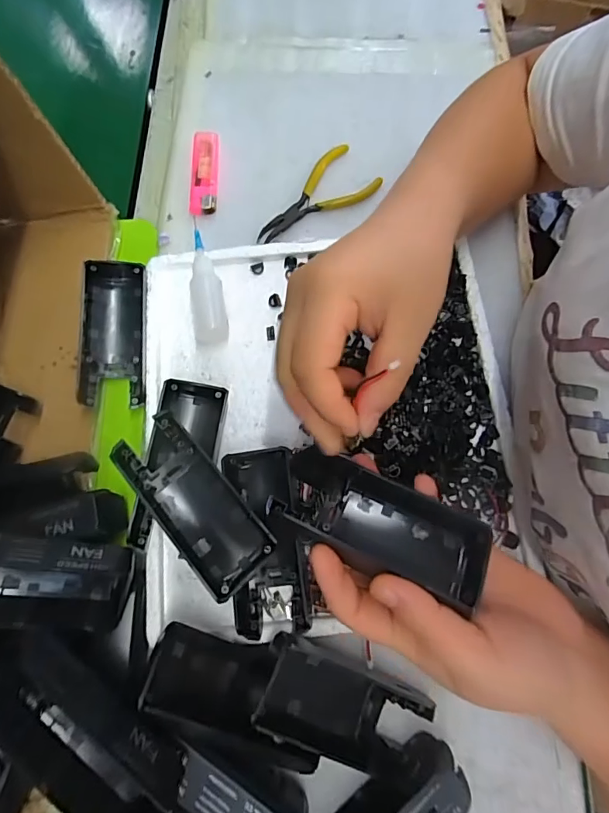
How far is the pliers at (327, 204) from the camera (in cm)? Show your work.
Edges: (348, 149), (257, 241)
Actual size parallel to the image plane ~ 11.1 cm
Size in the image = sqrt((348 - 257)**2 + (241 - 149)**2) = 129 px
Focal length ~ 460 px
Depth = focal length * actual size / size in the image = 460 * 11.1 / 129 = 39.6 cm
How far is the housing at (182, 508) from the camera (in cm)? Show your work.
Edges: (120, 441), (236, 592)
Actual size parallel to the image plane ~ 11.5 cm
Size in the image = sqrt((236 - 120)**2 + (592 - 441)**2) = 190 px
Depth = focal length * actual size / size in the image = 460 * 11.5 / 190 = 27.8 cm
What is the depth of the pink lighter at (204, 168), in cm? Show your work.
Edges: (207, 131), (202, 215)
Actual size parallel to the image plane ~ 7.4 cm
Size in the image = sqrt((207 - 202)**2 + (215 - 131)**2) = 84 px
Depth = focal length * actual size / size in the image = 460 * 7.4 / 84 = 40.5 cm
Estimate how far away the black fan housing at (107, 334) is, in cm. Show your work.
Edges: (95, 260), (95, 406)
Actual size parallel to the image plane ~ 10.8 cm
Size in the image = 406 - 260 = 146 px
Depth = focal length * actual size / size in the image = 460 * 10.8 / 146 = 34.0 cm
